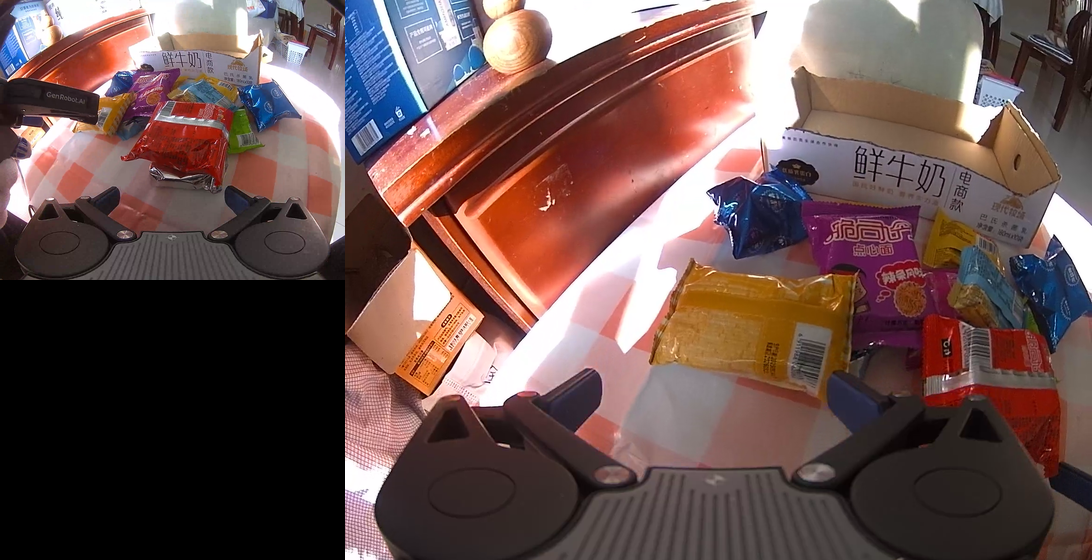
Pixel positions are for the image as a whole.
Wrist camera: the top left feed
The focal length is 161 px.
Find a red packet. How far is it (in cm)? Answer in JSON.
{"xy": [185, 137], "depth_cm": 15.0}
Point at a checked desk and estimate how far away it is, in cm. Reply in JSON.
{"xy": [291, 172], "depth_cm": 17.8}
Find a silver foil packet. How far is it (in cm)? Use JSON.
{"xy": [183, 179], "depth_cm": 15.2}
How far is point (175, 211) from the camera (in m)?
0.170
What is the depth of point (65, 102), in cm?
9.8
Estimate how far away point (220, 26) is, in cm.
34.1
